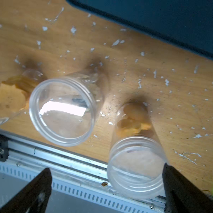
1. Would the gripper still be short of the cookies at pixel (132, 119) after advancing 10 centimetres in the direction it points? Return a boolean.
False
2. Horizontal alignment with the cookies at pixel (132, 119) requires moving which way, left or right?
Right
